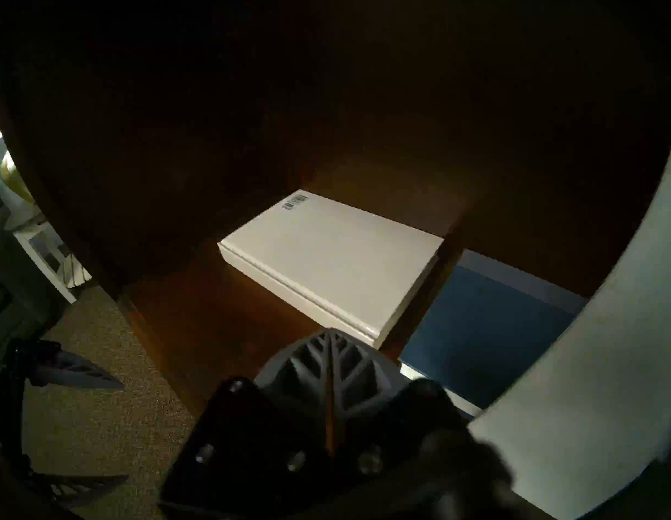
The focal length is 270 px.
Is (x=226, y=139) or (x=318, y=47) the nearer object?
(x=318, y=47)

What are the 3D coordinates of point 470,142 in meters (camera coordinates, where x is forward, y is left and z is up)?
(0.226, -0.121, 0.105)

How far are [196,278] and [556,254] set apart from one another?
41.4 cm

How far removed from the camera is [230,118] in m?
0.39

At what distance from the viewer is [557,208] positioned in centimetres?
20.9

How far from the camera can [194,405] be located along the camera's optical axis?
228mm

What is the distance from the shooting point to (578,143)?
6.66 inches

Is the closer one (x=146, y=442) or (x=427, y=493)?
(x=427, y=493)

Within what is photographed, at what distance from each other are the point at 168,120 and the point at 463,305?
16.38 inches

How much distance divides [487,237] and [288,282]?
8.47 inches

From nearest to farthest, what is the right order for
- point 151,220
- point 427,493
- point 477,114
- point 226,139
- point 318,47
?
point 427,493 → point 477,114 → point 318,47 → point 151,220 → point 226,139

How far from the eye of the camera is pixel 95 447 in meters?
0.80

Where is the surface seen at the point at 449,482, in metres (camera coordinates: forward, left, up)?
(0.039, -0.020, -0.038)

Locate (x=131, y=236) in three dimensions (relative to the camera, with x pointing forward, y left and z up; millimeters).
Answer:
(332, 281, 33)

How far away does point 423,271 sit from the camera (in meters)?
0.28

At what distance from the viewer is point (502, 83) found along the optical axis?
0.18 metres

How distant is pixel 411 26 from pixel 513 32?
83mm

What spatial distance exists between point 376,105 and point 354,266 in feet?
0.55

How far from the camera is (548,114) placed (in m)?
0.17

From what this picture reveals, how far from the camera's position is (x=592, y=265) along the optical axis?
21.2 centimetres

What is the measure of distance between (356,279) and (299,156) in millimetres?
209

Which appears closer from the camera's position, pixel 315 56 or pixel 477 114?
pixel 477 114

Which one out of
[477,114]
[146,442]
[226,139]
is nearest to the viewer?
[477,114]
